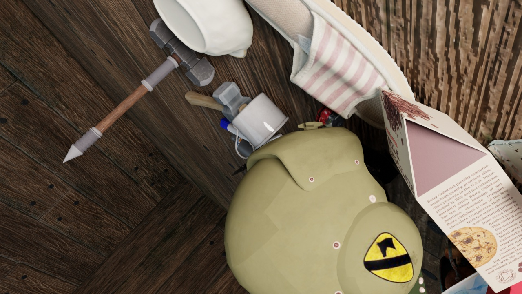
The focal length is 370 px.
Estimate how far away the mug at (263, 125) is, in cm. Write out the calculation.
Endpoints: (237, 136), (272, 101)
Actual span ≈ 8.8 cm
Span in pixels = √((272 - 237)² + (136 - 101)²) = 49 px
Distance = focal length × actual span / span in pixels = 370 × 8.8 / 49 = 66.4 cm
